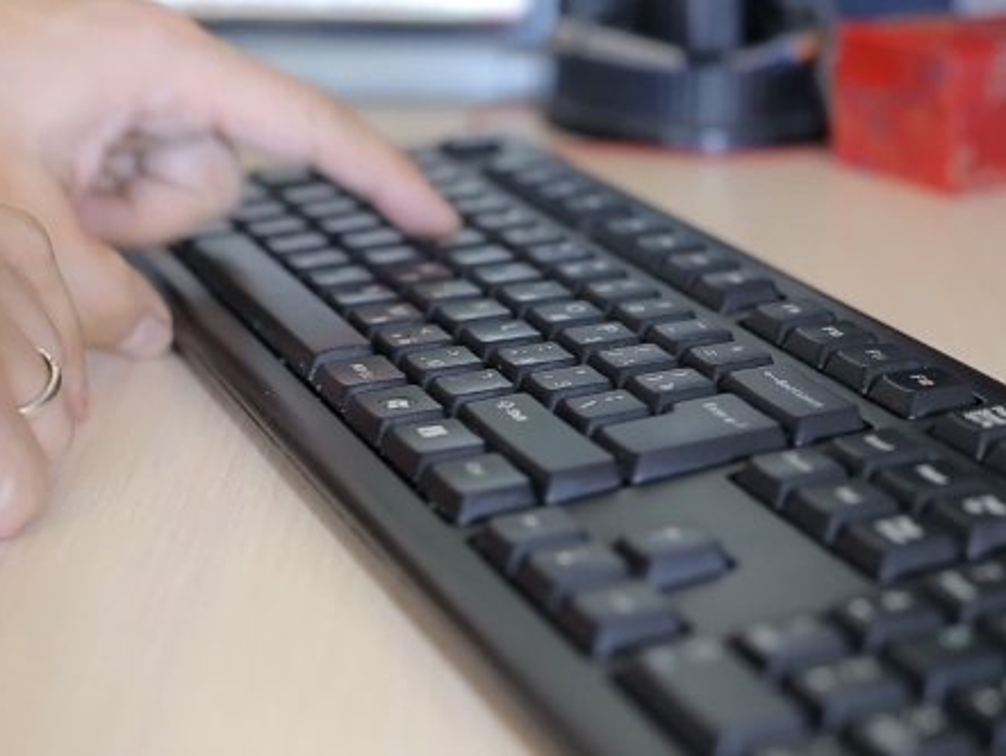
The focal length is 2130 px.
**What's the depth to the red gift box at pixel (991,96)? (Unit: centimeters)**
Roughly 56.5 centimeters.

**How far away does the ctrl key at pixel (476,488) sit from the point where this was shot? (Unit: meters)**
0.368 meters.

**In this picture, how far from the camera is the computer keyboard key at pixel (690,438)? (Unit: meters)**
0.381 meters or so.

